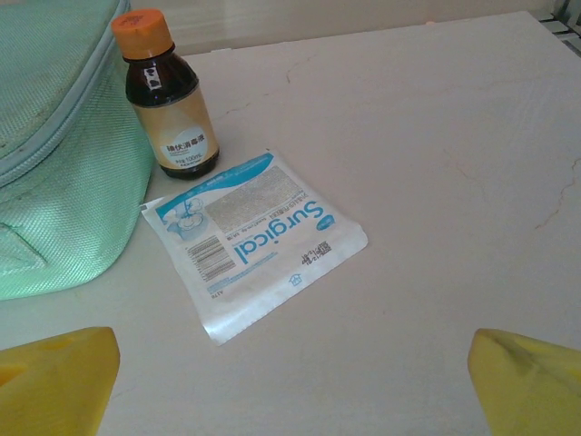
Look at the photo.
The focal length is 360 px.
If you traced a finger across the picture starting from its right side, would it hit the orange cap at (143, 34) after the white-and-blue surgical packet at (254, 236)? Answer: Yes
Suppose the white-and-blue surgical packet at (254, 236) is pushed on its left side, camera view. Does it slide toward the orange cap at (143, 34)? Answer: No
